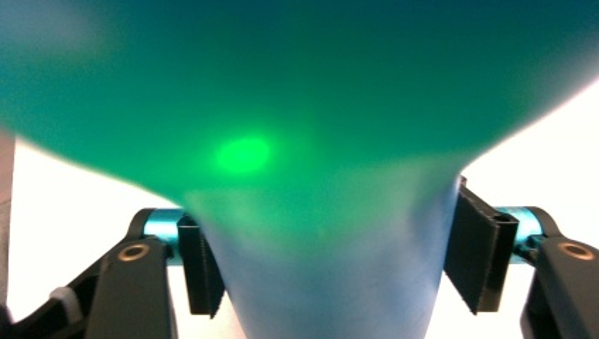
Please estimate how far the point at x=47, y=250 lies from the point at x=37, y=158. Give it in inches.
I get 4.3in.
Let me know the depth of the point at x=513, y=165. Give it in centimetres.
Maybe 18.8cm.
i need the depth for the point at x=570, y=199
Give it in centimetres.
The camera is 16.7cm from the point at x=570, y=199.
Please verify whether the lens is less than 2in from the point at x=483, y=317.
nope
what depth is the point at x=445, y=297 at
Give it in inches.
Approximately 5.5in.
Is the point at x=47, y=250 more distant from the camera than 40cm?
nope
